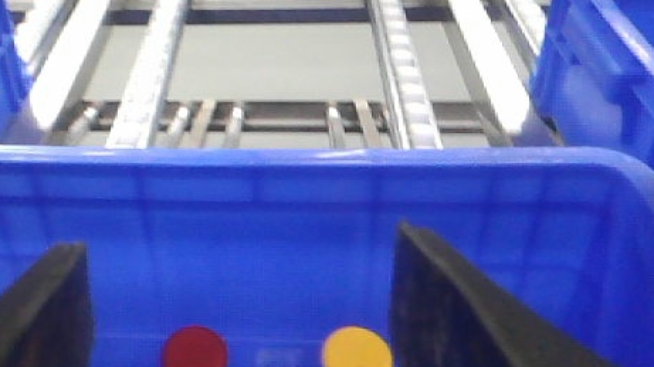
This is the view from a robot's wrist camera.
In image coordinates where x increases rightward, what sign, positive or negative, does the horizontal displacement from the yellow button at column 358, row 360 to the red button at column 193, row 359 have?
negative
Suppose someone rolled the yellow button at column 358, row 360 directly at the red button at column 193, row 359. Would it head toward the right or left of the photo?
left
